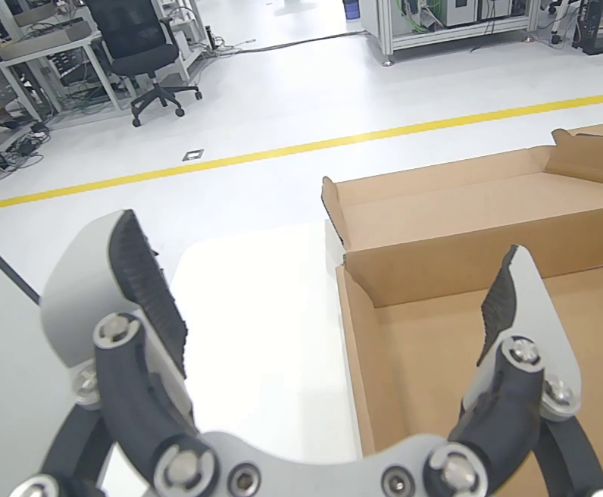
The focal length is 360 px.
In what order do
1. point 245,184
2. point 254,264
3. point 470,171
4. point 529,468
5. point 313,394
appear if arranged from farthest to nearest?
point 245,184
point 470,171
point 254,264
point 313,394
point 529,468

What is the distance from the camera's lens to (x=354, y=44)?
10.769 ft

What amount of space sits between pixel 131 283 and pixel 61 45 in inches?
153.58

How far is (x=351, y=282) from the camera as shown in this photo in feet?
1.07

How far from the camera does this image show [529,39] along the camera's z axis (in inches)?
103.35

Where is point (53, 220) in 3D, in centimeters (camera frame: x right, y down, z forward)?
(-146.3, -16.2, 214.8)

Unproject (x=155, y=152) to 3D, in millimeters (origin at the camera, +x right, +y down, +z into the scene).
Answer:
(-1011, -664, 2507)

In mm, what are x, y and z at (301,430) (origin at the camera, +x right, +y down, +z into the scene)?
(0, 154, 311)

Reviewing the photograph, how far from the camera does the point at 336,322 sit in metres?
0.38

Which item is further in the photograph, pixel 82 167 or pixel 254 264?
pixel 82 167

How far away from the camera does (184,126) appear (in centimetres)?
275.2

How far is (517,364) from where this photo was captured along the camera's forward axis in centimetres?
7.5

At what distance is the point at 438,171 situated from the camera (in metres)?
0.54

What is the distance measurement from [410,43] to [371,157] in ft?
4.92

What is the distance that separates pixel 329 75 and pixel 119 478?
3068 millimetres

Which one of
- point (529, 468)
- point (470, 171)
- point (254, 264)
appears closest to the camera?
point (529, 468)

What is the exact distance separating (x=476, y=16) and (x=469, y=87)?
840 millimetres

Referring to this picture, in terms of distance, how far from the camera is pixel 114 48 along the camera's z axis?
288.8 centimetres

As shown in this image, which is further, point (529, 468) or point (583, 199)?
point (583, 199)

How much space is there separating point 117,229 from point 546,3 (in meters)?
3.81

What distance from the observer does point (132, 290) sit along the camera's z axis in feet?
0.31

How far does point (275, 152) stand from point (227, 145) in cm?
40.6

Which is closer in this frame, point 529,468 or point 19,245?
point 529,468
